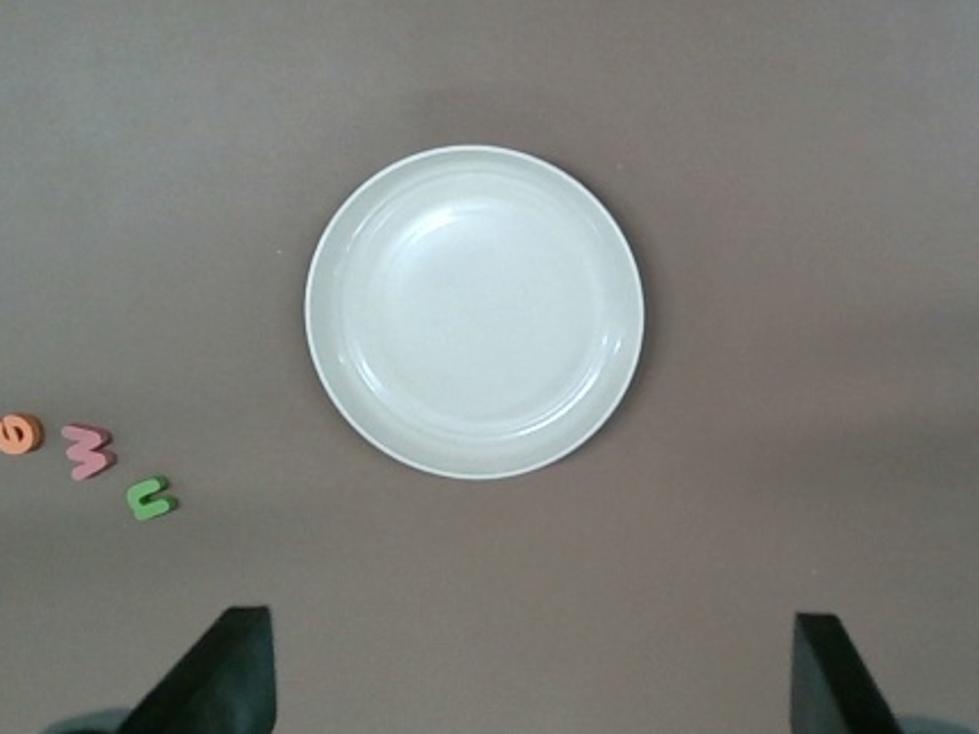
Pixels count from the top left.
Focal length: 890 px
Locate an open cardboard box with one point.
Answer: I'd need a view that shows the open cardboard box, and this one doesn't.
Give a pixel on the beige plate, and its distance along the optical axis in meters.
Answer: (475, 311), 0.539 metres
